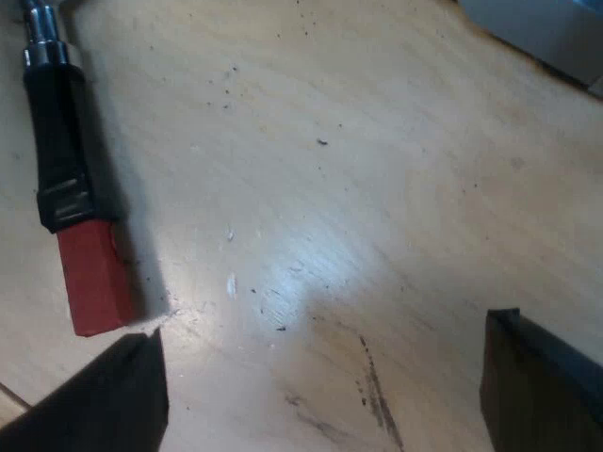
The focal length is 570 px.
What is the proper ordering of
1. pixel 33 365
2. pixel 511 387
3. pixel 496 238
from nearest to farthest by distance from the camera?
1. pixel 511 387
2. pixel 496 238
3. pixel 33 365

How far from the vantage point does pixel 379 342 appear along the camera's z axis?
0.815 feet

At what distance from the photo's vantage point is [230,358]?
256 millimetres

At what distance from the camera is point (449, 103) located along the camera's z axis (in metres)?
0.250

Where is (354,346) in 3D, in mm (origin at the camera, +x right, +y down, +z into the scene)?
(19, 48, 250)

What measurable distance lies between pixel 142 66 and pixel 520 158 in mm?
174

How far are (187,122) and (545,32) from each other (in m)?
0.153

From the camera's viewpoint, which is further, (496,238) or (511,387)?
(496,238)

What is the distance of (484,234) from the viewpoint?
245 millimetres

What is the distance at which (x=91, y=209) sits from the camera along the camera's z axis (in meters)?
0.240

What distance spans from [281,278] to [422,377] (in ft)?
0.242

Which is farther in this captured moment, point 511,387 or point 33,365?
point 33,365

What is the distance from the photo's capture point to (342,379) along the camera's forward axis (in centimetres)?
24.9

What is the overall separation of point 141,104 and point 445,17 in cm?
14.1

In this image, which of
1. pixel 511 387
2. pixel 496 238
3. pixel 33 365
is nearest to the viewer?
pixel 511 387

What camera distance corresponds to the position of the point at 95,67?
270 mm

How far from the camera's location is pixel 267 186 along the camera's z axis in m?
0.258

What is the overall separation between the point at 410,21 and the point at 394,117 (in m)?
0.043

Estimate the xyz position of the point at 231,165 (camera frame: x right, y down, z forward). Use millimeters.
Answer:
(-36, -32, 260)

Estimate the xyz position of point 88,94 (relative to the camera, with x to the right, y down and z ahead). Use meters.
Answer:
(-0.103, -0.066, 0.270)

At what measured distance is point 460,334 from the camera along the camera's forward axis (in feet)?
0.802

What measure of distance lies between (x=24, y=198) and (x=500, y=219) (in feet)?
0.708
